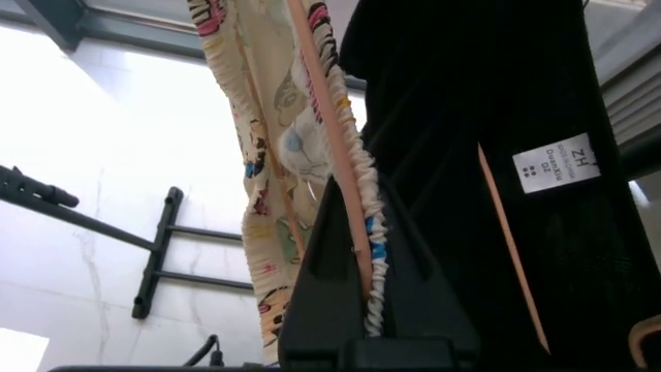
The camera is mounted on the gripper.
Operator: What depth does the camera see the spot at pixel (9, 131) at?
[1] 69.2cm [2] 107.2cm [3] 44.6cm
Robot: 2
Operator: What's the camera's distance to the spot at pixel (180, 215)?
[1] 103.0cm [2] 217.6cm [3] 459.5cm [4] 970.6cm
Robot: 1
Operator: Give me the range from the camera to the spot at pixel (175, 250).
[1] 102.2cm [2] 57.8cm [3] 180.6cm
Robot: 1
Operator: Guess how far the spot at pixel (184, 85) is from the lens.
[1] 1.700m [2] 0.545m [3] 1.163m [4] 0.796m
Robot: 3
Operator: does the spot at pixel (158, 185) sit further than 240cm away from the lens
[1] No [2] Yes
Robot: 1
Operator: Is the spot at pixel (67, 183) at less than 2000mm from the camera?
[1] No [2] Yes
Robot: 2
